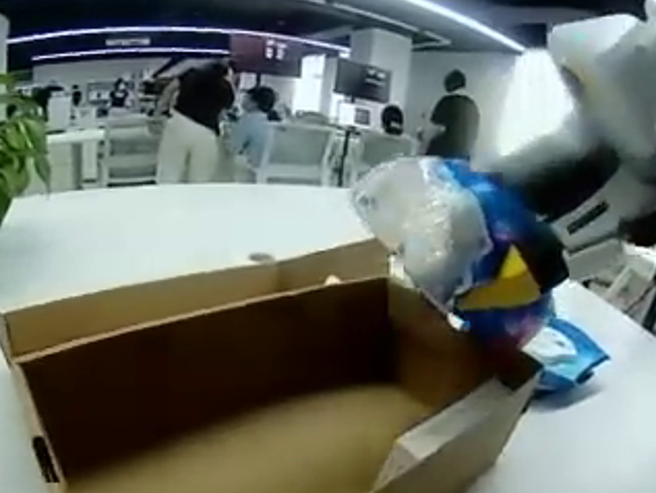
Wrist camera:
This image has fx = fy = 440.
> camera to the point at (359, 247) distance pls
40.7 cm
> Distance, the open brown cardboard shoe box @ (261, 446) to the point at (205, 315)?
9.7 cm
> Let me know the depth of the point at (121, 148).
279.6 cm
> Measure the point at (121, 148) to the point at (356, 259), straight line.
288.9 cm
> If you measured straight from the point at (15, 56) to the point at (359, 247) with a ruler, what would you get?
663.1 cm
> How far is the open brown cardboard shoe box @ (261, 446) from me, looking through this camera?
26.8 cm
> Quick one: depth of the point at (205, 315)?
26.0 cm
